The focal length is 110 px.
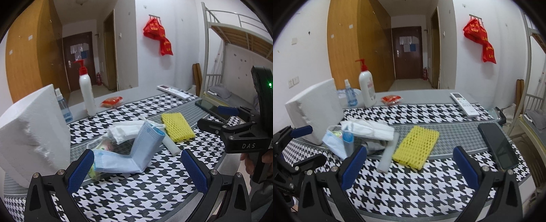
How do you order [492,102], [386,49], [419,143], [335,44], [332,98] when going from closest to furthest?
[419,143]
[332,98]
[335,44]
[492,102]
[386,49]

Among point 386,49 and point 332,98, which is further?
point 386,49

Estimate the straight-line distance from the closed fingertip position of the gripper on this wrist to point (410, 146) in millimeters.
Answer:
89

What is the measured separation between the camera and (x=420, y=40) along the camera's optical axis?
293.7 cm

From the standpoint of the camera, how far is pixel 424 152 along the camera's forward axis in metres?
0.201

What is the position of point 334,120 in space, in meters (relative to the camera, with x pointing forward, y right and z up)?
(0.303, -0.265, -0.014)

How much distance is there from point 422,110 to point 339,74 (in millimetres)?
1577

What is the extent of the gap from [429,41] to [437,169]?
10.572 feet

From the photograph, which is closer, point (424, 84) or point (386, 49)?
point (386, 49)

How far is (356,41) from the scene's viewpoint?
1.011m

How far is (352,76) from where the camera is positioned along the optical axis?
1298mm

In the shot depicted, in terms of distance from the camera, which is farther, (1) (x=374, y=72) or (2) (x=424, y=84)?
(2) (x=424, y=84)

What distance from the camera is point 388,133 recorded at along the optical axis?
0.236 meters

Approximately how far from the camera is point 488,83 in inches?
45.05

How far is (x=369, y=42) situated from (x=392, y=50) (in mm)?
2010

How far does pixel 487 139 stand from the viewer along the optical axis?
0.207 metres

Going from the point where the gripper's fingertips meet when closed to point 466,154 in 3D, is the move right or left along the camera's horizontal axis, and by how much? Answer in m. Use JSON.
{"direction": "right", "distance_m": 0.054}

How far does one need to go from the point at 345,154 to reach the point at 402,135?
5.96 inches

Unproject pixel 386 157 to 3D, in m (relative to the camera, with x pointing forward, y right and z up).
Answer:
(0.199, -0.049, -0.085)

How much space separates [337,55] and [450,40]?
165.8 cm

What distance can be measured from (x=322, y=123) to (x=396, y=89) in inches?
106.83

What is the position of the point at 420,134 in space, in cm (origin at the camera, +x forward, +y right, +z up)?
(24.4, 2.5, -4.4)

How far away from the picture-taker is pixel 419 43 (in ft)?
9.883

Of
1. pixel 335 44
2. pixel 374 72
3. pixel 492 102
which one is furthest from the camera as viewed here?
pixel 374 72

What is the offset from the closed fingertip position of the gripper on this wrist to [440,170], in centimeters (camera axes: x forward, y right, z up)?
(4.6, 5.9, -6.8)

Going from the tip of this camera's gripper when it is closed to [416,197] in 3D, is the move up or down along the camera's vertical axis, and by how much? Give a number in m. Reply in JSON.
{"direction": "down", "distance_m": 0.098}

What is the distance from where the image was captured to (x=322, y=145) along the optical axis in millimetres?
232
